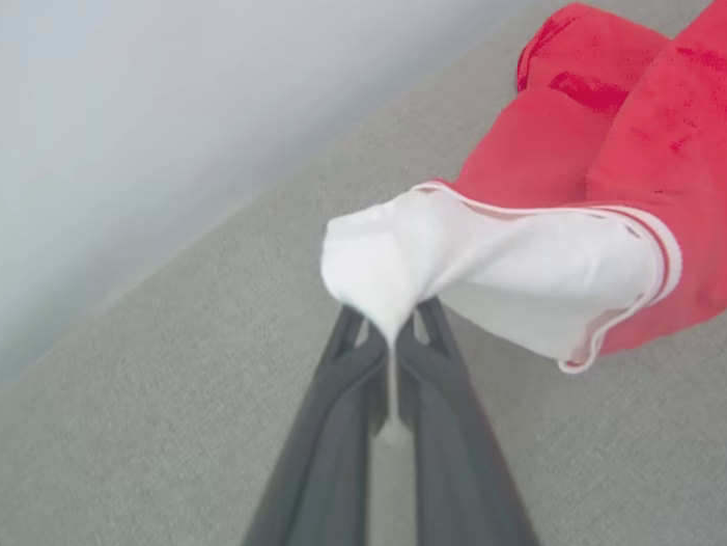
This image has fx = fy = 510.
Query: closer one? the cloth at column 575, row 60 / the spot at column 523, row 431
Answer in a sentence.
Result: Out of the cloth at column 575, row 60 and the spot at column 523, row 431, closest to the camera is the spot at column 523, row 431.
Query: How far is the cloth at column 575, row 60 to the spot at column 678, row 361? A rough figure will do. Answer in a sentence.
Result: distance from the cloth at column 575, row 60 to the spot at column 678, row 361 is roughly 267 mm
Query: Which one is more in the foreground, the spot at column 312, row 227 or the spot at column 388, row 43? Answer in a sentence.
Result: Depth-wise, of the spot at column 312, row 227 and the spot at column 388, row 43, the nearer is the spot at column 312, row 227.
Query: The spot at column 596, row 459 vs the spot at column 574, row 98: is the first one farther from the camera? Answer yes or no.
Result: No
